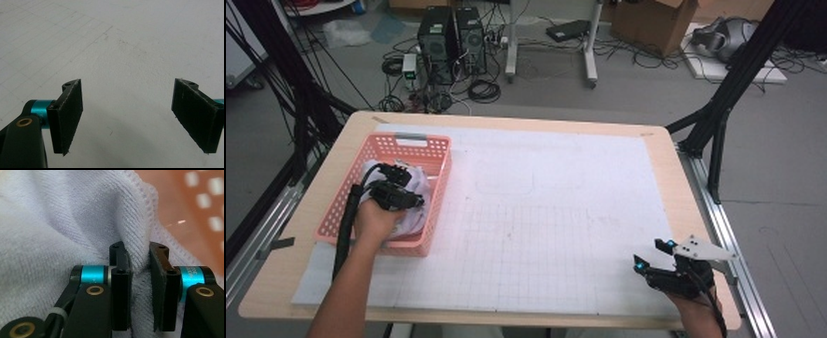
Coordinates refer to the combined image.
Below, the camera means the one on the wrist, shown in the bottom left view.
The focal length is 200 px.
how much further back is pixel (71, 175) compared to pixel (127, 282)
2.2cm
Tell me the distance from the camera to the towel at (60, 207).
10.4cm
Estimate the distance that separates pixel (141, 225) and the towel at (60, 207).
4.3cm
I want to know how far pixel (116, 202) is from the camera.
9.3cm
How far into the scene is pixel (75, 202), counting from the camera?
10.2cm
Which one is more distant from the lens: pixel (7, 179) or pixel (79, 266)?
pixel (7, 179)
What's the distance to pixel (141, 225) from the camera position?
9.2cm
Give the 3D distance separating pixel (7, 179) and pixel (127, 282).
8.5cm
